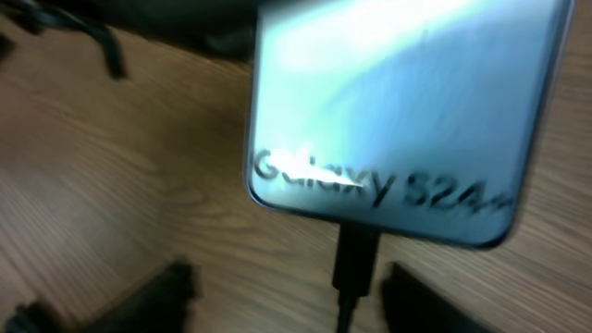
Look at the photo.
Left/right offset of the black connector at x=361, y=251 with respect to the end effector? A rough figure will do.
right: 22 mm
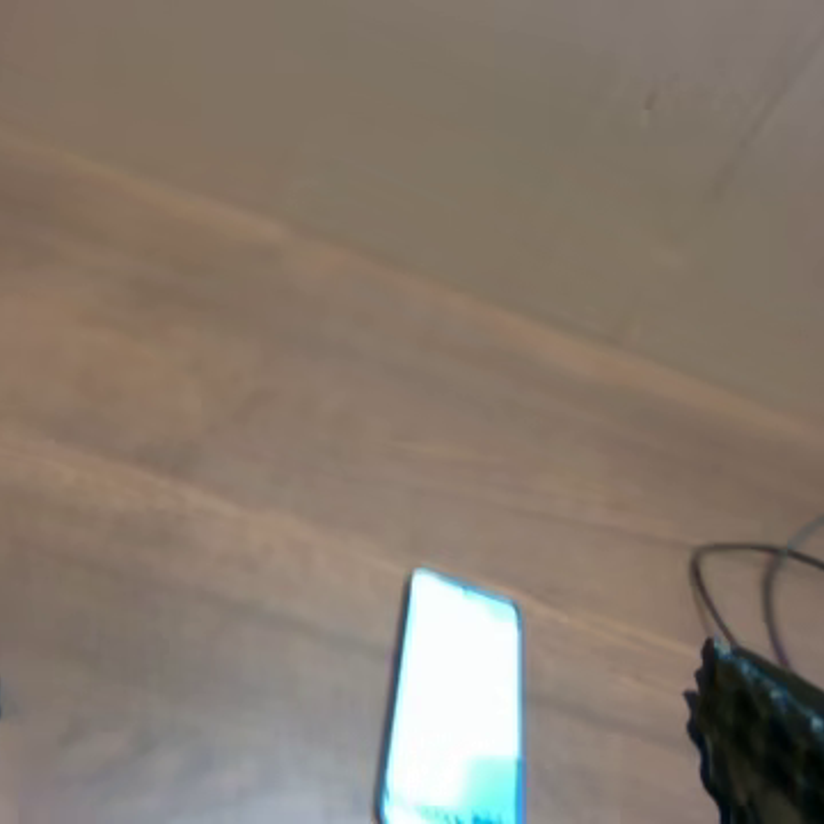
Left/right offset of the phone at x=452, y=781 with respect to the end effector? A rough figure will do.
right: 53 mm
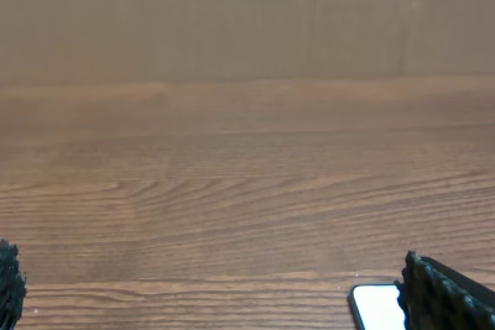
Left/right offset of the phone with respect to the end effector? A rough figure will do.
right: 109 mm
